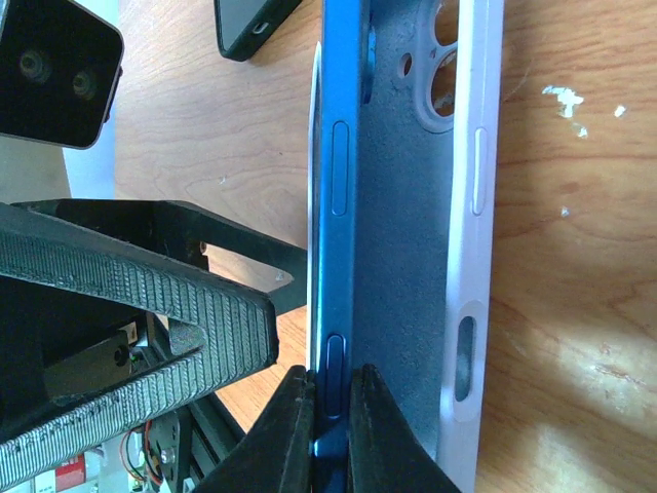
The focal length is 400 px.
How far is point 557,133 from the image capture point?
8.9 centimetres

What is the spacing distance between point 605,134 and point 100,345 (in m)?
0.154

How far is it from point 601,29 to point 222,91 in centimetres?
19.9

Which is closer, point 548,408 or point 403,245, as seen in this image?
point 548,408

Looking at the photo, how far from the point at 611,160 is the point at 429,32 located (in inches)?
2.27

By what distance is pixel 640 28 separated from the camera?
7.7 cm

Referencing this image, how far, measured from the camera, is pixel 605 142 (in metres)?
0.082

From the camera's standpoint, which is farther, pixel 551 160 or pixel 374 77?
pixel 374 77

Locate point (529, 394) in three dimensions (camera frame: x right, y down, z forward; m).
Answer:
(0.048, 0.036, 0.096)

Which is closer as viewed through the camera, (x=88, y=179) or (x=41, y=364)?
(x=41, y=364)

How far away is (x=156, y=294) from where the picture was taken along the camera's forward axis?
0.084 m

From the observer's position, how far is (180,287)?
0.084m

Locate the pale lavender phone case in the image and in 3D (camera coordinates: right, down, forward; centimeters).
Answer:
(477,154), at (3.3, -2.0, 8.9)

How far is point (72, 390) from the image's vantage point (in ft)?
0.395

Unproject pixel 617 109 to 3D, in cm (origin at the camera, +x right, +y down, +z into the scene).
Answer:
(5.9, -2.7, 8.0)

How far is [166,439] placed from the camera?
0.302m

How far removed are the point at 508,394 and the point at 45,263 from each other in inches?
4.34

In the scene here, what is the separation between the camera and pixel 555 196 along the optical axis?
90mm
